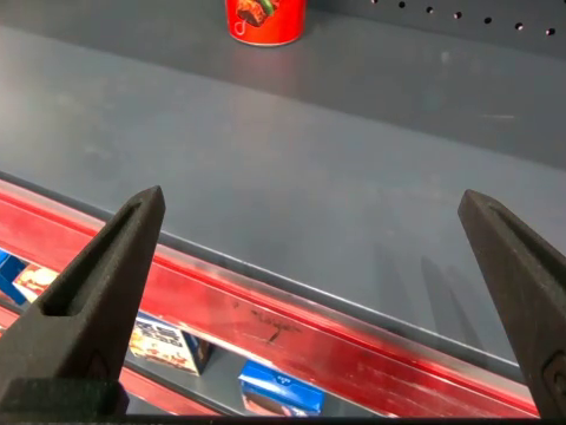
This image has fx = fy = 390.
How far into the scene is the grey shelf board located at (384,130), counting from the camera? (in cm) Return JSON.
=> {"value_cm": 24.1}
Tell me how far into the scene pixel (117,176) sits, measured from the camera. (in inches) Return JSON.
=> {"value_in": 8.5}
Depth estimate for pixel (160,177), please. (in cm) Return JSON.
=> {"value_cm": 21.6}
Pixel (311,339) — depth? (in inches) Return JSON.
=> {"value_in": 6.9}
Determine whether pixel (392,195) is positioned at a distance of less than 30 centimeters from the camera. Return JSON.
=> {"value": true}
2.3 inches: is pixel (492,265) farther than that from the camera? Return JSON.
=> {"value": true}
